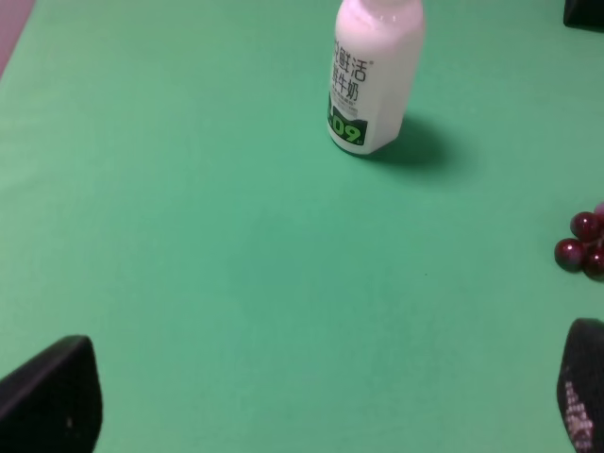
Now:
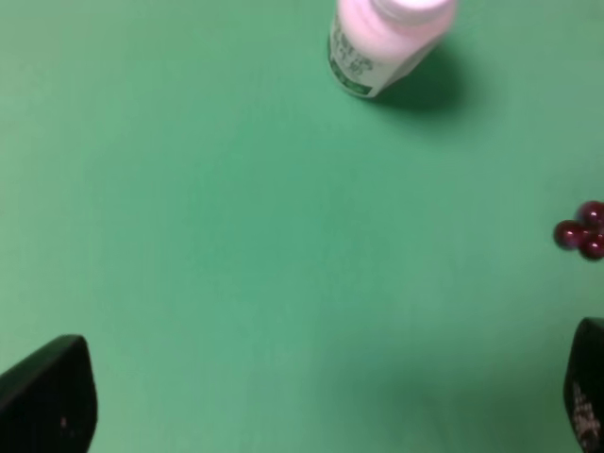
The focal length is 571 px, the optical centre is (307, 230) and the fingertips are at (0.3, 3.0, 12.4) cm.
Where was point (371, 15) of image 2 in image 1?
[361, 12]
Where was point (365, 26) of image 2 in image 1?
[358, 22]
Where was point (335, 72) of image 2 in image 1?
[335, 125]
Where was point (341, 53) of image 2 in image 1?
[340, 83]
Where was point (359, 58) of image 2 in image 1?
[354, 65]
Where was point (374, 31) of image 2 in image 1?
[364, 23]
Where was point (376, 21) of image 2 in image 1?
[365, 15]
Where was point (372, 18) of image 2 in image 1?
[362, 14]
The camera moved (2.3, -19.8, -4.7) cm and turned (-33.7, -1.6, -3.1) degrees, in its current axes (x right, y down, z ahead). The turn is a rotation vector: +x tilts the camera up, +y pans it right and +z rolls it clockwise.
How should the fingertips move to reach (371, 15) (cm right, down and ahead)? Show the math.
Same point in image 1: (361, 12)
Lens distortion: small
Corrected for the turn = (361, 12) rotated by (33.7, 1.6, 3.1) degrees = (448, -569)
Parallax in y = -569 − 15 = -584 px
Pixels from centre = -569 − 230 = -799 px
Depth = (focal length × move down − pixels from centre × move ahead) ÷ parallax = (571 × (-19.8) − (-799) × (-4.7)) ÷ (-584) = (-11305.8 − 3755.3) ÷ (-584) = -15061.1 ÷ (-584) = 25.8 cm
Right of the camera ≈ 2.9 cm
Down from the camera ≈ -9.6 cm
Offset = (right, down, depth) − fingertips = (2.9, -9.6, 25.8) − (0.3, 3.0, 12.4) = (2.6, -12.6, 13.4) cm
Between the fingers? no
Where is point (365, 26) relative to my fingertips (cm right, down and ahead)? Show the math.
Same point in image 1: (358, 22)
Lens distortion: small
Corrected for the turn = (358, 22) rotated by (33.7, 1.6, 3.1) degrees = (440, -543)
Parallax in y = -543 − 26 = -569 px
Pixels from centre = -543 − 230 = -773 px
Depth = (focal length × move down − pixels from centre × move ahead) ÷ parallax = (571 × (-19.8) − (-773) × (-4.7)) ÷ (-569) = (-11305.8 − 3633.1) ÷ (-569) = -14938.9 ÷ (-569) = 26.3 cm
Right of the camera ≈ 2.6 cm
Down from the camera ≈ -9.2 cm
Offset = (right, down, depth) − fingertips = (2.6, -9.2, 26.3) − (0.3, 3.0, 12.4) = (2.3, -12.2, 13.9) cm
Between the fingers? no
